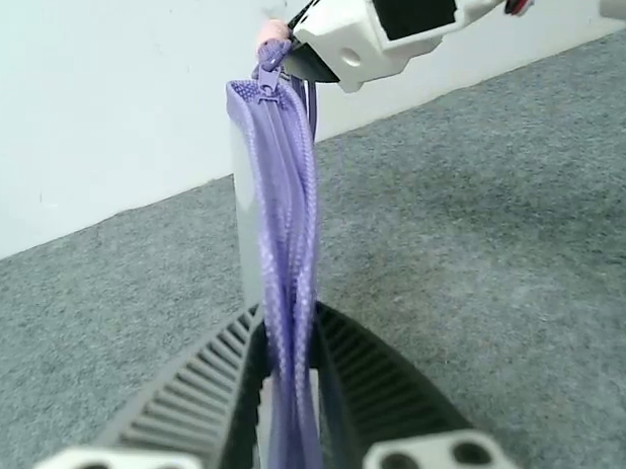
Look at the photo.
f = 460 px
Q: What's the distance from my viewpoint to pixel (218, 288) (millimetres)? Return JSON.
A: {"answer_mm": 389}
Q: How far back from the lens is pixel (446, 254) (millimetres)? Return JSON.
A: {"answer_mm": 366}
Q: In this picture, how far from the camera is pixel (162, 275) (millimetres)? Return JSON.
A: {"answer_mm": 417}
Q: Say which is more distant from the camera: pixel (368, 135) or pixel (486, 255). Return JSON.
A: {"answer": "pixel (368, 135)"}
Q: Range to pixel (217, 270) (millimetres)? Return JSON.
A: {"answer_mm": 405}
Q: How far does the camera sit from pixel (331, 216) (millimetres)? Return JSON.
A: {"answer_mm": 431}
